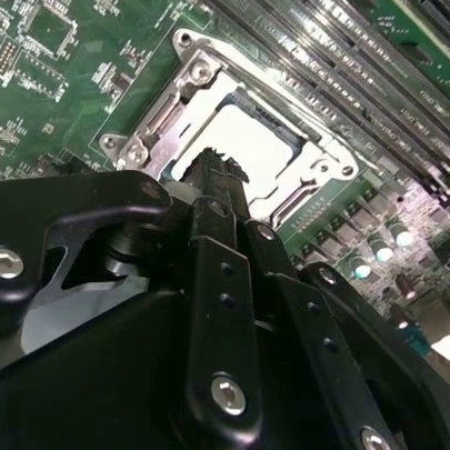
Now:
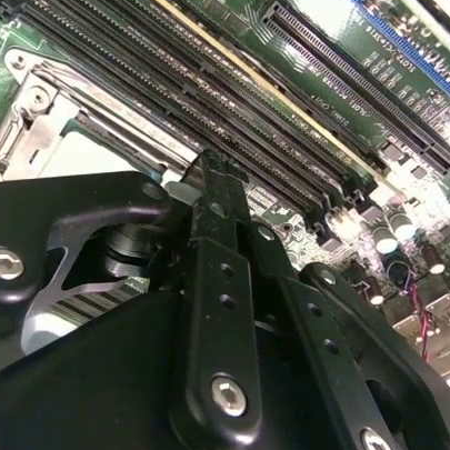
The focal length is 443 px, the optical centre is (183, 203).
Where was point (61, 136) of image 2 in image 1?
[216, 110]
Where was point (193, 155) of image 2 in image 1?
[329, 128]
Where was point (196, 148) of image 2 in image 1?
[330, 122]
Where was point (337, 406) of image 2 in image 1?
on the gripper
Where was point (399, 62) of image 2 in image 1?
out of view
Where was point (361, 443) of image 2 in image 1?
on the gripper
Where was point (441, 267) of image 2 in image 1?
out of view
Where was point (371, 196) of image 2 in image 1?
out of view
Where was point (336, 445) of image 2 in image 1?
on the gripper
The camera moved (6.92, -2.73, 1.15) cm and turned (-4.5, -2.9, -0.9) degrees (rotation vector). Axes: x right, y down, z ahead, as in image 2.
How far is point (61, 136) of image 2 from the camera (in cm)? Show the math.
In image 1: (216, 110)
Lens distortion: small
With the camera's turn undone = (216, 110) rotated by (4.5, 2.9, 0.9) degrees = (241, 73)
Shift in x = 241 − 61 = 180 px
Pixels from centre = 241 − 183 = 58 px
Depth = (focal length × move right − pixels from centre × move ahead) / shift = (443 × 6.92 − 58 × 1.15) / 180 = (3065.56 − 66.7) / 180 = 2998.86 / 180 = 16.7 cm
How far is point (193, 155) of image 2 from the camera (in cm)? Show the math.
In image 1: (329, 128)
Lens distortion: small
With the camera's turn undone = (329, 128) rotated by (4.5, 2.9, 0.9) degrees = (358, 92)
Shift in x = 358 − 193 = 165 px
Pixels from centre = 358 − 183 = 175 px
Depth = (focal length × move right − pixels from centre × move ahead) / shift = (443 × 6.92 − 175 × 1.15) / 165 = (3065.56 − 201.25) / 165 = 2864.31 / 165 = 17.4 cm
